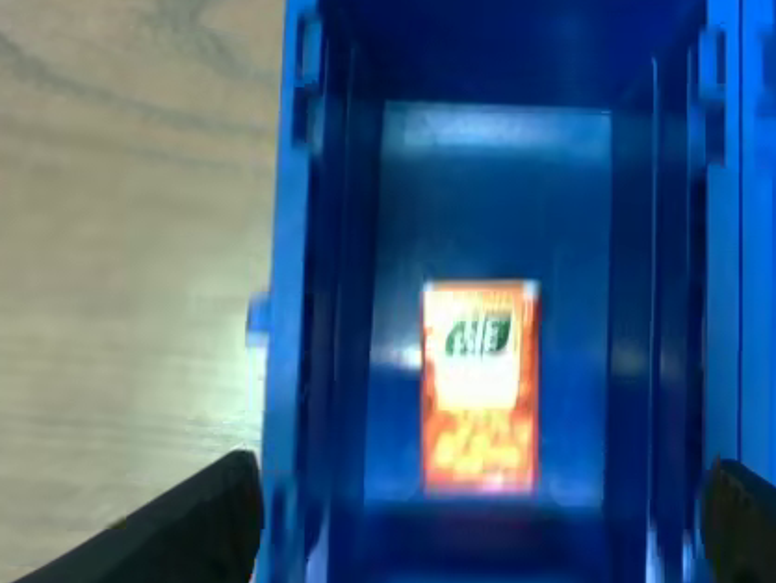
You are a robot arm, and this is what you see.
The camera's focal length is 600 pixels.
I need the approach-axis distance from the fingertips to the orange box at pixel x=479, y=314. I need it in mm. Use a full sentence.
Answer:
The orange box lies ahead of the gripper tips, along the gripper axis, by 82 mm.
